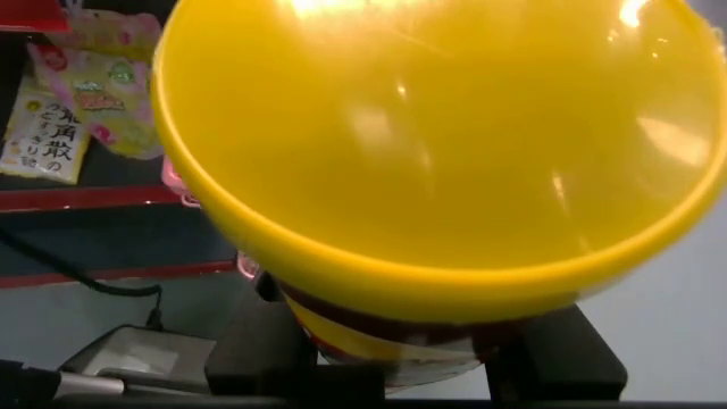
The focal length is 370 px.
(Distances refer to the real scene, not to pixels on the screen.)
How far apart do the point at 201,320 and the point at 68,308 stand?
1.186 ft

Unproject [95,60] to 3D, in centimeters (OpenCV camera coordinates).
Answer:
(-40.3, -22.0, 57.6)

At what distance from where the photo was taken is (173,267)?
1.054 metres

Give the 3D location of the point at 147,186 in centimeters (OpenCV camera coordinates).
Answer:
(-40.0, -3.3, 70.8)

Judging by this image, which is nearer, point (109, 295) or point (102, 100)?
point (102, 100)

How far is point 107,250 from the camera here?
1036mm

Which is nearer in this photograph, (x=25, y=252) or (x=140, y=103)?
(x=140, y=103)

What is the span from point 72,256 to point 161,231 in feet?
0.766

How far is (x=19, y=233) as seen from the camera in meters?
1.022

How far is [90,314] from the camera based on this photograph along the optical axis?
107.3cm

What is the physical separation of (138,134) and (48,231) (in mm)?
617

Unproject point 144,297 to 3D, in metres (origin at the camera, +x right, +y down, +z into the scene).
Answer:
(-0.631, 0.272, 1.105)

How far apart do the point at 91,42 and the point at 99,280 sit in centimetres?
71.4

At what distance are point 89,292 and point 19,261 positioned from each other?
0.180m

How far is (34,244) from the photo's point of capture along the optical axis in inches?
40.11

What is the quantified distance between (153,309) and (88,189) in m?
0.532

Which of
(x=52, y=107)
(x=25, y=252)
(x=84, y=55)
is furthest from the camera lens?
(x=25, y=252)

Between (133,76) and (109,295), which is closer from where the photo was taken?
(133,76)

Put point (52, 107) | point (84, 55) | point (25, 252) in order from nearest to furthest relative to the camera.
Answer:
point (84, 55)
point (52, 107)
point (25, 252)

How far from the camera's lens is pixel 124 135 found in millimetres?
670

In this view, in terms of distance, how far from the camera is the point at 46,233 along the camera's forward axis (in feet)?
3.379

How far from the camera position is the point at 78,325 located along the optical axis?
1063 millimetres

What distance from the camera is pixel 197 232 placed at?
107.5 centimetres
